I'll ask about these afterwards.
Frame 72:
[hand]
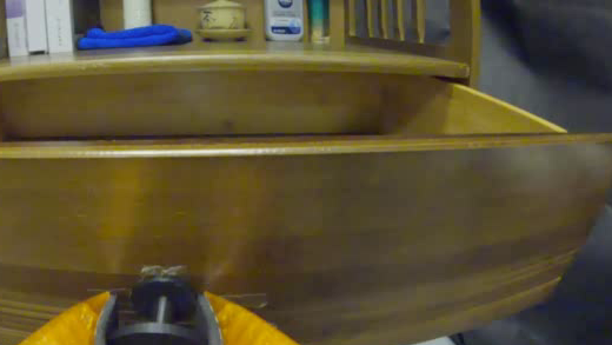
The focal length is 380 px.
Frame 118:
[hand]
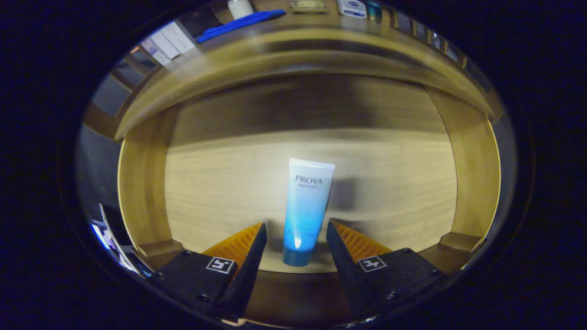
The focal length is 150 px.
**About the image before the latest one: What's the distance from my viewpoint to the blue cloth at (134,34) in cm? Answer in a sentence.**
The distance from the camera to the blue cloth at (134,34) is 43.3 cm.

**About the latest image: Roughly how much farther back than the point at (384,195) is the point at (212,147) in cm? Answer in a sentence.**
The point at (212,147) is more remote from the camera than the point at (384,195) by 3.3 cm.

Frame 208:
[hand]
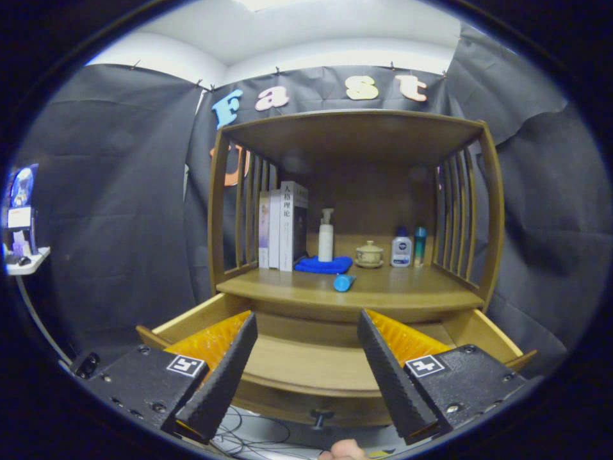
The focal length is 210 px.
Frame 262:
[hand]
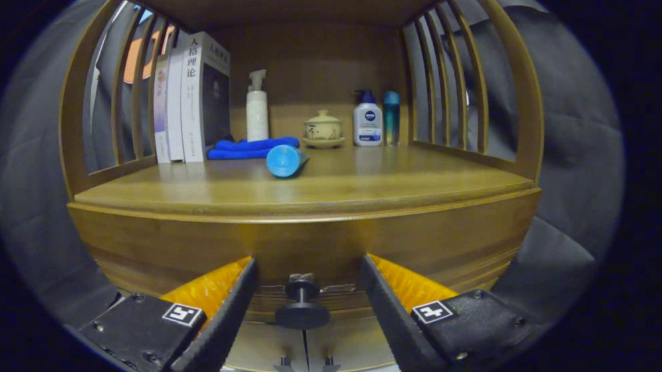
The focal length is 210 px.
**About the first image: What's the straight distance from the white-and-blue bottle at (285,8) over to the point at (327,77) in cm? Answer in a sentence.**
A string stretched from the white-and-blue bottle at (285,8) to the point at (327,77) would measure 24.4 cm.

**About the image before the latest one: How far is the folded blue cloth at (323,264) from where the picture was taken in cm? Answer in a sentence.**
As far as I can tell, the folded blue cloth at (323,264) is 53.7 cm from the camera.

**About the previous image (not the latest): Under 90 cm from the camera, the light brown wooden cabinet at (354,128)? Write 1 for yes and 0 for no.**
1

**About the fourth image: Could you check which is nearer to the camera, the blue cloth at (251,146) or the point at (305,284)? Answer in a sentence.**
In the comparison between the blue cloth at (251,146) and the point at (305,284), the closer to the camera is the point at (305,284).

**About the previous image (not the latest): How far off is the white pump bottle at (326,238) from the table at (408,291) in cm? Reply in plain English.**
Straight-line distance, the table at (408,291) to the white pump bottle at (326,238): 32.1 cm.

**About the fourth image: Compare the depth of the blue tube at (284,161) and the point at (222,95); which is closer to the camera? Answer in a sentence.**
Comparing how far the blue tube at (284,161) and the point at (222,95) are from the camera, the nearer is the blue tube at (284,161).

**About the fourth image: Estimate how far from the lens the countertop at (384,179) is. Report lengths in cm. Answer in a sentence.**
From the lens, the countertop at (384,179) is about 18.7 cm away.

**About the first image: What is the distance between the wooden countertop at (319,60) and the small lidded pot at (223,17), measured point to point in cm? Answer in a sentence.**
The actual distance between the wooden countertop at (319,60) and the small lidded pot at (223,17) is close to 29.4 cm.

